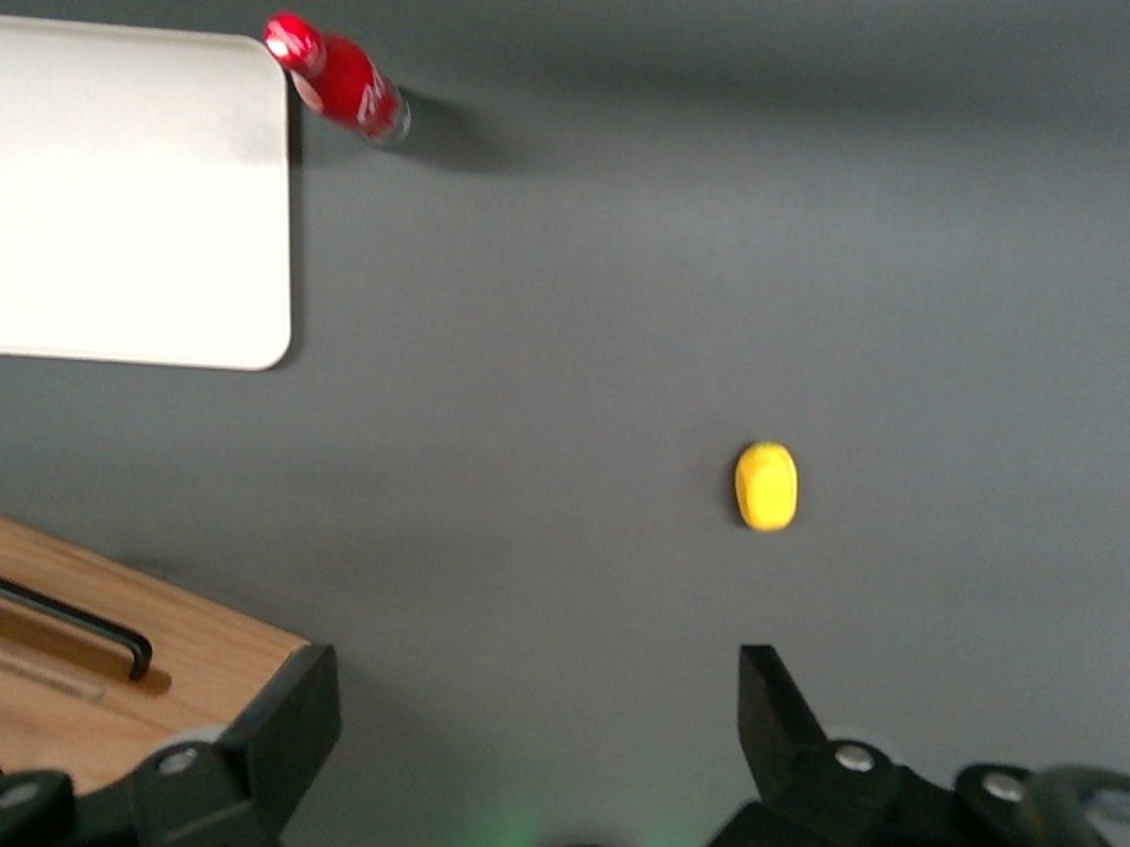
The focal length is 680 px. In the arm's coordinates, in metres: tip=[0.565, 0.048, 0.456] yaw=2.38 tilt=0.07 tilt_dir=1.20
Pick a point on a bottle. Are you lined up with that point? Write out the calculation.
Bottle: at (339, 80)
Spot straight below the gripper: (550, 385)
Gap right in the picture ≈ -0.126 m
Gap up in the picture ≈ 0.218 m
Picture right, in the arm's axes = (cos(yaw), sin(yaw)) = (cos(2.38), sin(2.38)) = (-0.724, 0.690)
Picture up, in the arm's axes = (-sin(yaw), cos(yaw)) = (-0.690, -0.724)
Move = gap right · picture right + gap up · picture up = -0.126 · (-0.724, 0.690) + 0.218 · (-0.690, -0.724) = (-0.059, -0.245) m
New position = tip + move = (0.565, 0.048) + (-0.059, -0.245) = (0.506, -0.197) m
Distance to move = √((-0.059)² + (-0.245)²) = 0.252 m
Lined up (within 0.02 m)? 0.252 ≥ 0.02, so no
